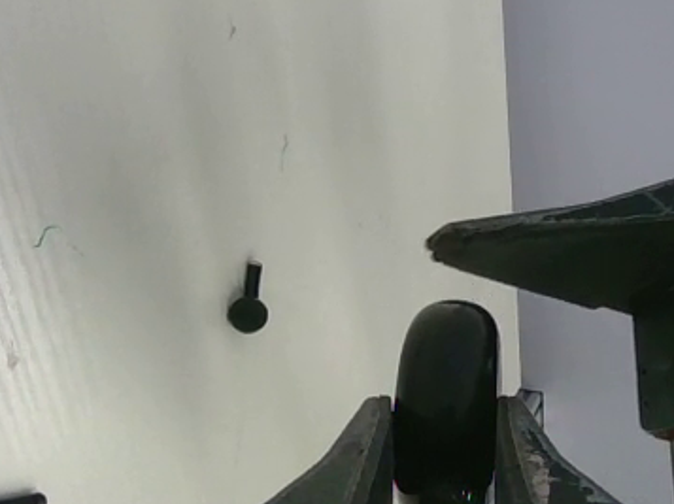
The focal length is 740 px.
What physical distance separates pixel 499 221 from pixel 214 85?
0.538 ft

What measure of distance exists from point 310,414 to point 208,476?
8.0cm

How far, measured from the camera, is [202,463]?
30.5 centimetres

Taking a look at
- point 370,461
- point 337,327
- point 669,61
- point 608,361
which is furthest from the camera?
point 608,361

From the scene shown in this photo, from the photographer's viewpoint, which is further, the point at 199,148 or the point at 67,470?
the point at 199,148

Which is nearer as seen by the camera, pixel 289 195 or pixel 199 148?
pixel 199 148

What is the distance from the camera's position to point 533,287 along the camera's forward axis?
0.20 m

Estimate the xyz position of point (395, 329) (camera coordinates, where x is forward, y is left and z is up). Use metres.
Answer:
(0.468, -0.038, -0.049)

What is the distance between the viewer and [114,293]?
0.27m

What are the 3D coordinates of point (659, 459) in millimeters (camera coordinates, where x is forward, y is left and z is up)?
(782, -367, -237)

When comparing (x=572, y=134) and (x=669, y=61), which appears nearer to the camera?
(x=669, y=61)

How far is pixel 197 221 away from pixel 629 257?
175 millimetres

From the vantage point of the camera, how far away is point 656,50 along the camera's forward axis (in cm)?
65.2

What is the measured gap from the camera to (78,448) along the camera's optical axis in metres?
0.25

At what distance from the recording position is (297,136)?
14.28 inches

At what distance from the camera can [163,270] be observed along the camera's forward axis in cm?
28.6

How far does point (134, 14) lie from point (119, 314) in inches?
4.07

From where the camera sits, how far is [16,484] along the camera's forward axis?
0.23m

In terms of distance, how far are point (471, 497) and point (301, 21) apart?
280mm

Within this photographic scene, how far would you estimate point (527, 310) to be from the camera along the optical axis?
799mm

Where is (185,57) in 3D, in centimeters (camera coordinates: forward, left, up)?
(29.5, 5.5, 7.2)

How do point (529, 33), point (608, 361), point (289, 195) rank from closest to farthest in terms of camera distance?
point (289, 195) < point (529, 33) < point (608, 361)

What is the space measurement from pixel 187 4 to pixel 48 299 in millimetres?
124
